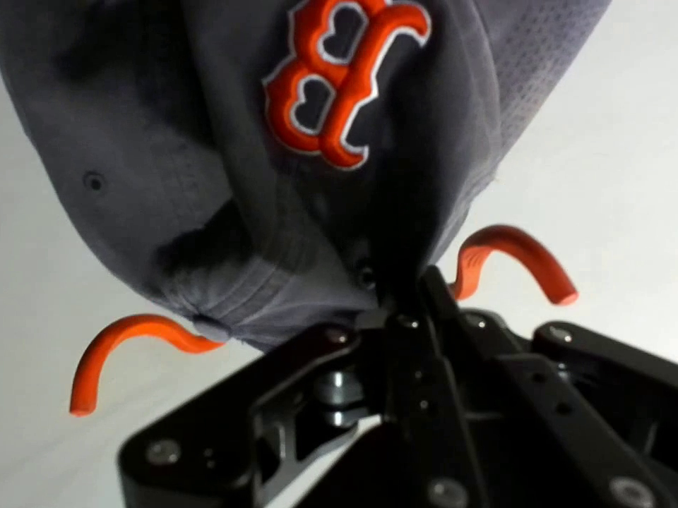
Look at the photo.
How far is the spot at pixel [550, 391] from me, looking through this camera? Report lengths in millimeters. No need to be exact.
95
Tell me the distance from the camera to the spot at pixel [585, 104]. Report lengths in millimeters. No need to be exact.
674
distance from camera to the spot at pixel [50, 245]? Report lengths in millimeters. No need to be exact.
796
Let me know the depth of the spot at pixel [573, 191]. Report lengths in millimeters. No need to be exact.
677
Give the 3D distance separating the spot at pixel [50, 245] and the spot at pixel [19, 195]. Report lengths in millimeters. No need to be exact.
99
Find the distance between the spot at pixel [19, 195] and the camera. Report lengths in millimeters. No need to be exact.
807
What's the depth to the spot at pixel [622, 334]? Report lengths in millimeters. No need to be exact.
668
